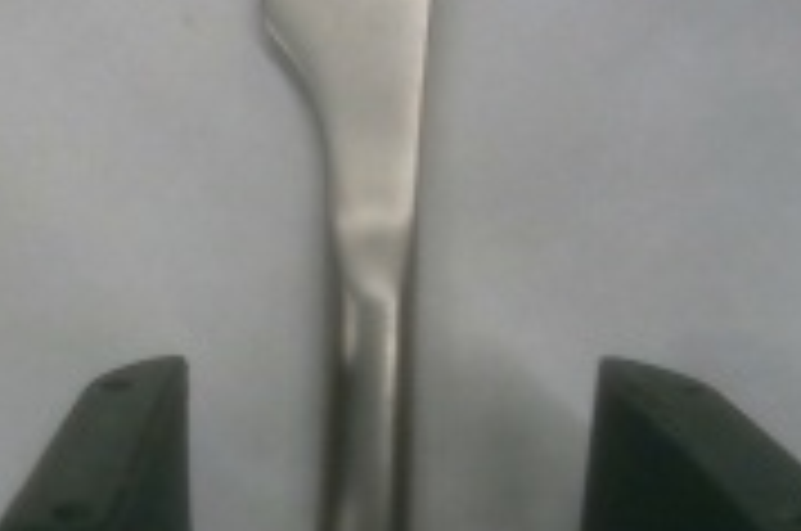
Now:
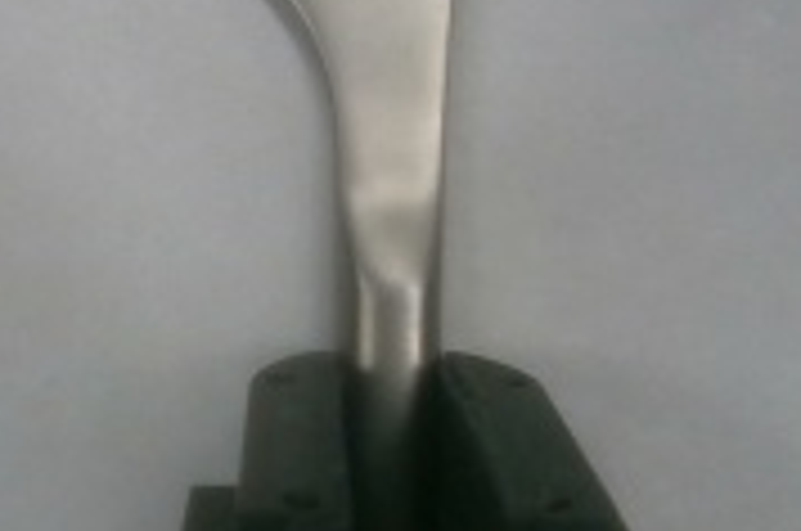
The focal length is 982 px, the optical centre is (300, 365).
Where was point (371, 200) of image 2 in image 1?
[355, 224]
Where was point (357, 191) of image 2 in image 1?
[343, 216]
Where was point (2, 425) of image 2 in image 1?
[45, 427]
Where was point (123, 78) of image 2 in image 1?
[141, 130]
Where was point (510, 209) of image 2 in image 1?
[474, 225]
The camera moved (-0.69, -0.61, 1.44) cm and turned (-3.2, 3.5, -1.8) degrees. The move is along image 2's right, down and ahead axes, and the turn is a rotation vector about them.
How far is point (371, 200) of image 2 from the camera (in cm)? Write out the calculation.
In image 1: (355, 224)
Lens distortion: small
Without the rotation = (355, 224) rotated by (3.2, -3.5, 1.8) degrees = (300, 169)
Parallax in x = 300 - 371 = -71 px
Pixels from centre = 300 - 300 = 0 px
Depth = (focal length × move right - pixels from centre × move ahead) / parallax = (982 × (-0.69) - 0 × 1.44) / (-71) = (-677.58 - 0) / (-71) = -677.58 / (-71) = 9.5 cm
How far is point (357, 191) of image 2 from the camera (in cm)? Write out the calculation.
In image 1: (343, 216)
Lens distortion: small
Without the rotation = (343, 216) rotated by (3.2, -3.5, 1.8) degrees = (289, 160)
Parallax in x = 289 - 357 = -68 px
Pixels from centre = 289 - 300 = -11 px
Depth = (focal length × move right - pixels from centre × move ahead) / parallax = (982 × (-0.69) - (-11) × 1.44) / (-68) = (-677.58 - (-15.84)) / (-68) = -661.74 / (-68) = 9.7 cm
